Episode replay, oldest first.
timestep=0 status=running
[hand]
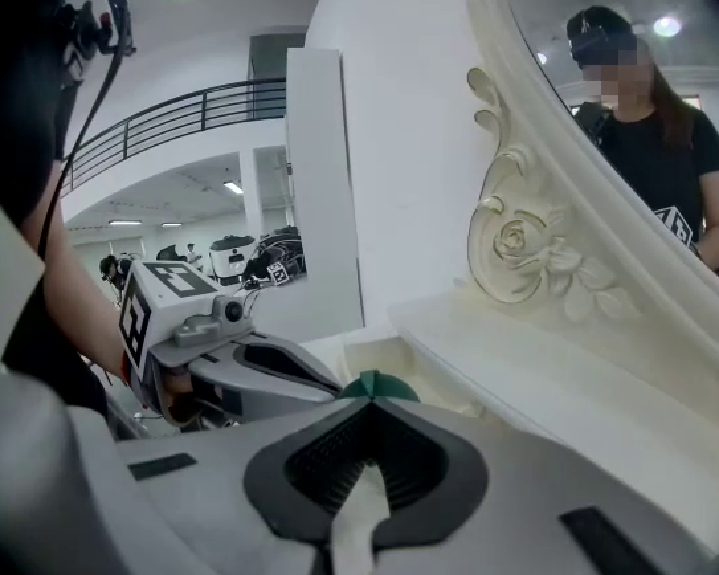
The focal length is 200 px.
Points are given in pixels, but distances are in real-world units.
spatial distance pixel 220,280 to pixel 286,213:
2.310 m
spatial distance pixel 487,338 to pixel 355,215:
0.817 m
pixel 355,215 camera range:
0.889 m
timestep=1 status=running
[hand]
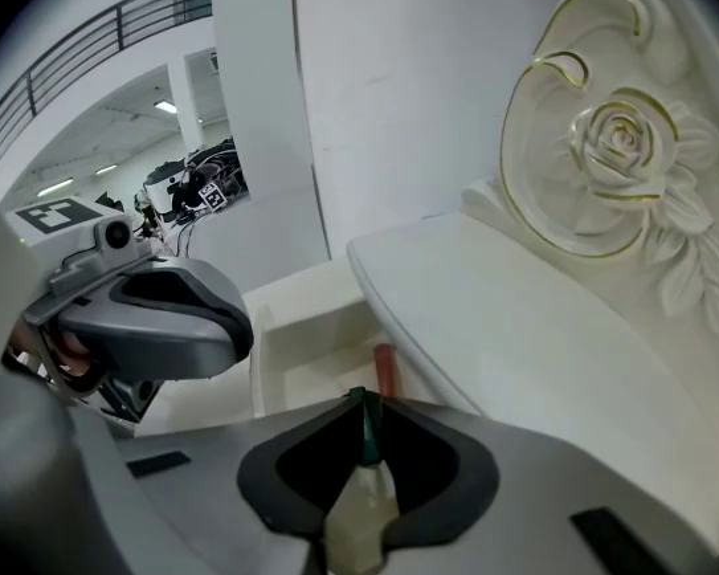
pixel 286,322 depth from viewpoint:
0.134 m
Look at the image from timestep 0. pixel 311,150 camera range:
0.780 m
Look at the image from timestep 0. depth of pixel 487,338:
0.183 m
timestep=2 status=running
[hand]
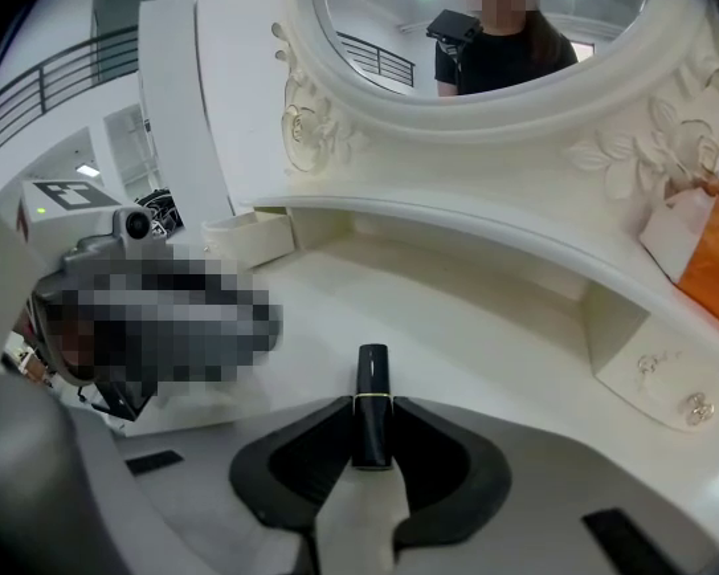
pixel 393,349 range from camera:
0.151 m
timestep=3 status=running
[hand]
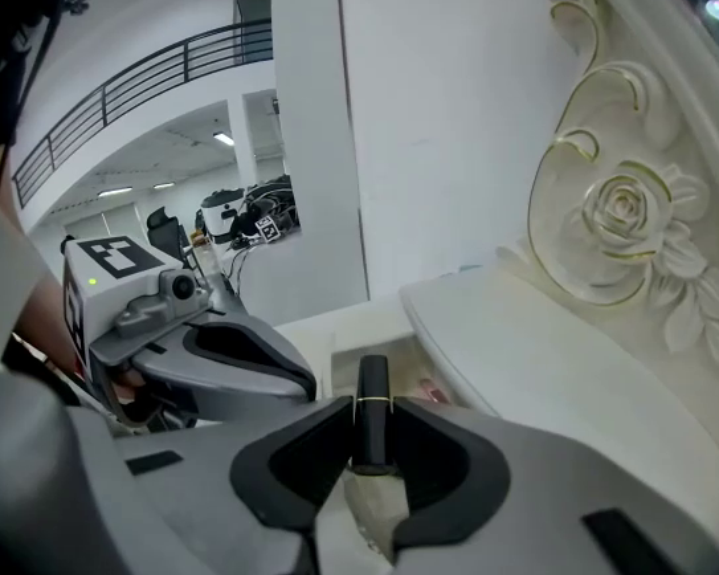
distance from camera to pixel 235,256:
0.736 m
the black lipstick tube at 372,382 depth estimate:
0.109 m
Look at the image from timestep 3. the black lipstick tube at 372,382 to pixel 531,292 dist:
0.172 m
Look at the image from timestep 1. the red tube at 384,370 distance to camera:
0.152 m
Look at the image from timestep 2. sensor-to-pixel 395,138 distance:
0.214 m
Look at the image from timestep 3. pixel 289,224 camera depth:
0.837 m
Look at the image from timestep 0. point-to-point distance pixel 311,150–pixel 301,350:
0.906 m
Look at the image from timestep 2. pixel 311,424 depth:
0.069 m
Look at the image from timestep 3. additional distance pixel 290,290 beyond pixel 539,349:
0.766 m
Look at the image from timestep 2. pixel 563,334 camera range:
0.125 m
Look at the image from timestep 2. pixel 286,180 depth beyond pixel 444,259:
0.168 m
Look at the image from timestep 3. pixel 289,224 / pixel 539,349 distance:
0.905 m
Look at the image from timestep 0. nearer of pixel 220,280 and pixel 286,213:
pixel 220,280
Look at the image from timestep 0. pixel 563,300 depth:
0.144 m
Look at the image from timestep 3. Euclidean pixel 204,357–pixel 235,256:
0.777 m
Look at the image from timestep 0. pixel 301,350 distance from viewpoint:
0.172 m
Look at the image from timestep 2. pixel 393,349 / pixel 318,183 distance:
0.332 m
